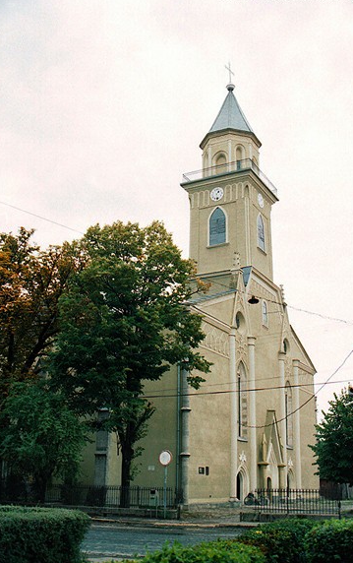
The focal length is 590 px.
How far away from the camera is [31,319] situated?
29096 mm

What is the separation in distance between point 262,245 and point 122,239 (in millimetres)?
20937

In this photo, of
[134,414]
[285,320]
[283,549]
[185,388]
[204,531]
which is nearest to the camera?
[283,549]

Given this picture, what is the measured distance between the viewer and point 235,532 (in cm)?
2129

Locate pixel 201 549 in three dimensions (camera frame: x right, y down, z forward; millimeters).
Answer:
(261, 2843, 6288)

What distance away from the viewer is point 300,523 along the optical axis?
9.72 m

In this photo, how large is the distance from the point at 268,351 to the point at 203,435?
41.5 ft

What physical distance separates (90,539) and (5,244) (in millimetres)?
16906

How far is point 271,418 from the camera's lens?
131ft

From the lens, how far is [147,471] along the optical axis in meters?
31.0

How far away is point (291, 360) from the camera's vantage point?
153 ft

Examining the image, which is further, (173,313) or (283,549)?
(173,313)

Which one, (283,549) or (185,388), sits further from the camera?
(185,388)

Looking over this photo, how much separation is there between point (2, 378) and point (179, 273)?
1041cm

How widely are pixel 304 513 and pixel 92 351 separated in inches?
463

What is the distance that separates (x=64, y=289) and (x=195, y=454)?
10878mm

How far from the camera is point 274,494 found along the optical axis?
3720cm

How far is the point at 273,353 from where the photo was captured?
43.8 meters

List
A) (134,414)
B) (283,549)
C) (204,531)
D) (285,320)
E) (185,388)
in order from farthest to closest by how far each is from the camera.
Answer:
1. (285,320)
2. (185,388)
3. (134,414)
4. (204,531)
5. (283,549)

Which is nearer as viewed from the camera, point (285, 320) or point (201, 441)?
point (201, 441)

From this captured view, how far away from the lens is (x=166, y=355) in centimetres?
2693

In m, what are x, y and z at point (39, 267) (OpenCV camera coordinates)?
(-6.75, -0.70, 29.29)

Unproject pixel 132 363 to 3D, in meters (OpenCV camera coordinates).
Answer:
(-1.97, 3.66, 26.43)
